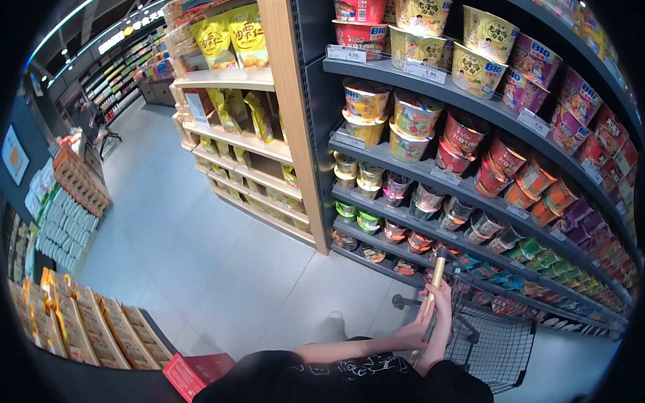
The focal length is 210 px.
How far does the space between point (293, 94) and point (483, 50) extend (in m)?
0.479

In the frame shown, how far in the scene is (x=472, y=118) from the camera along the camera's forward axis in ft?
1.470

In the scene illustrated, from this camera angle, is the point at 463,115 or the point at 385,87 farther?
the point at 385,87

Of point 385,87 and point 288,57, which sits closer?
point 288,57

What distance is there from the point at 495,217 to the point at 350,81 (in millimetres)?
681

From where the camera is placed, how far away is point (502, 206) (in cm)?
51.8

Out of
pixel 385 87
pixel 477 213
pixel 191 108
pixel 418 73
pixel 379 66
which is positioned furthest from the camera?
pixel 191 108

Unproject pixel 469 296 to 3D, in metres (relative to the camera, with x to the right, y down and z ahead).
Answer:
(0.960, 0.627, 1.045)

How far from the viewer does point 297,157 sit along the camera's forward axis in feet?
2.380

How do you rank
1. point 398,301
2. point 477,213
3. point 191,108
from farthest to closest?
point 398,301 > point 191,108 > point 477,213

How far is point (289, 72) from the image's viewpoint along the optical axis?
0.450 metres

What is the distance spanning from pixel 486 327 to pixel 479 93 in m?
1.102

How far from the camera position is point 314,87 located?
1.735 feet

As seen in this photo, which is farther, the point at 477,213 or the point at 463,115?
the point at 477,213

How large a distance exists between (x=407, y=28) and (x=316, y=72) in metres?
0.265

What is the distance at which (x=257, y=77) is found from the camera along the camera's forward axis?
1.785ft

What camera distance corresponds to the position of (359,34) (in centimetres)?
38.3

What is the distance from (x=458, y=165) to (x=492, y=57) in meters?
0.335

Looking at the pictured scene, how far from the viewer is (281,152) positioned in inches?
32.18

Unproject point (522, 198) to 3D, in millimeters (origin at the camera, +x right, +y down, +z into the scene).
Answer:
(605, -9, 429)

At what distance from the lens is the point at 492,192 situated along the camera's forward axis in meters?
0.505

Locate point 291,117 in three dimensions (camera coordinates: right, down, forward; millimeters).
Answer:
(-91, -242, 578)

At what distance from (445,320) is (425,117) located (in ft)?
1.672
